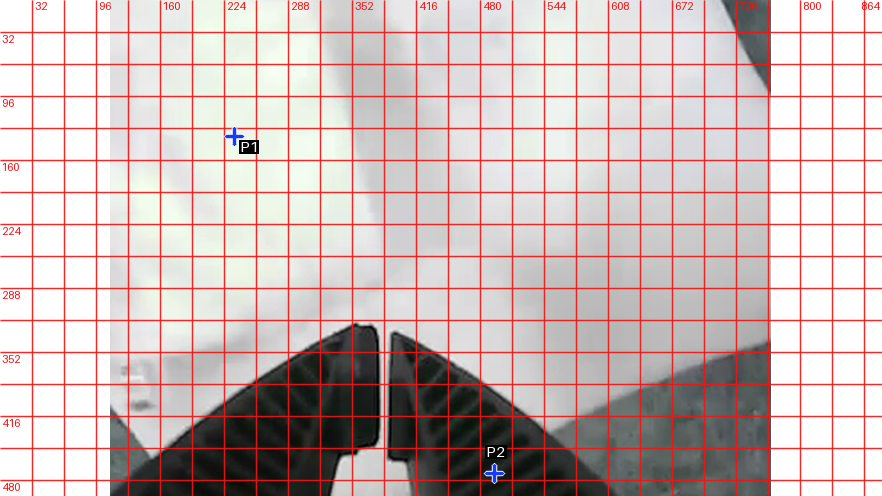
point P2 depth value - 100 millimeters
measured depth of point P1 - 179 millimeters
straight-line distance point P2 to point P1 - 109 millimeters
